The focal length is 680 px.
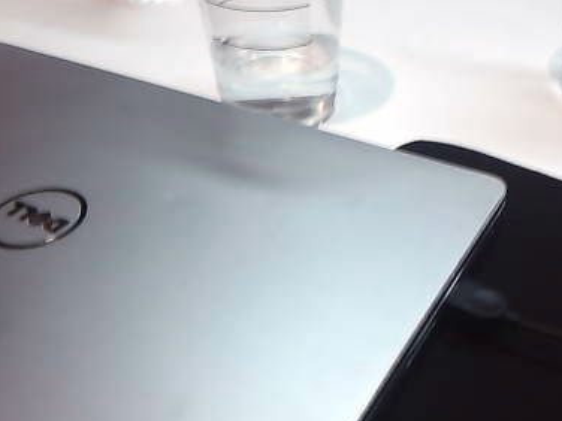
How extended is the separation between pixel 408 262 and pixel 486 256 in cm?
4.5

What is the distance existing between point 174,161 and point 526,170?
0.166 metres

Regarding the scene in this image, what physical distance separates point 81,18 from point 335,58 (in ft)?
0.741

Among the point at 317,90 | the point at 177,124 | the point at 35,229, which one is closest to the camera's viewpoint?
the point at 35,229

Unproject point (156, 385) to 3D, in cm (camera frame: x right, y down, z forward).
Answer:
(-3.8, 5.4, 21.1)

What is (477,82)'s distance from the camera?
40.7cm

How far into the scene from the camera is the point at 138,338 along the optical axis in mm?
227

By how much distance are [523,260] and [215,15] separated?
0.189 metres

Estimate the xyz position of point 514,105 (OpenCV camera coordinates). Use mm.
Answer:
(133, -60, 383)

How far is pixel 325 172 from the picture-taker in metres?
0.296

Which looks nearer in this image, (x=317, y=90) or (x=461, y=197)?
(x=461, y=197)

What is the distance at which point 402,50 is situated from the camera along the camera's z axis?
448 mm

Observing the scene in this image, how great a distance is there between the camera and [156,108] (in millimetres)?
352

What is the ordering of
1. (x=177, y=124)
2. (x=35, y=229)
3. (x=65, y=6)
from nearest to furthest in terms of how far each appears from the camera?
(x=35, y=229)
(x=177, y=124)
(x=65, y=6)

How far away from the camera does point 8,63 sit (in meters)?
0.403

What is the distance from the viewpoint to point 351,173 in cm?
29.4

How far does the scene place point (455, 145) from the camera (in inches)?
13.46

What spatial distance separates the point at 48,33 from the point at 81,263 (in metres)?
0.282

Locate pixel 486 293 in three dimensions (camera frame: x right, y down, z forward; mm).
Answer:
(75, 30, 242)

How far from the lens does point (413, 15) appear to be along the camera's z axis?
492mm

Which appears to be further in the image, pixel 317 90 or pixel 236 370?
pixel 317 90

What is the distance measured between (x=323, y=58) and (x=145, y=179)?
0.389 ft
